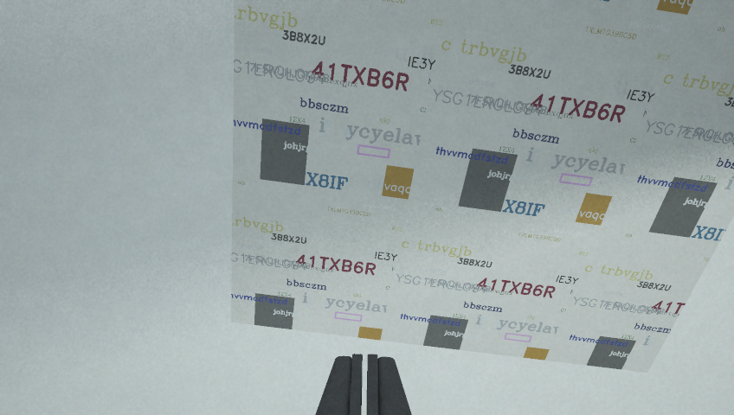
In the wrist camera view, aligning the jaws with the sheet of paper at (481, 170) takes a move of 46 millimetres right and 5 millimetres up.
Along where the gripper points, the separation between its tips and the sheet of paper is 104 millimetres.
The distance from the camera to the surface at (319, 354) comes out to 221 millimetres.
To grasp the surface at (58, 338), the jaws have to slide left.
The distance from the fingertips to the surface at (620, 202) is 148 millimetres.
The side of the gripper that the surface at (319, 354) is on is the left.
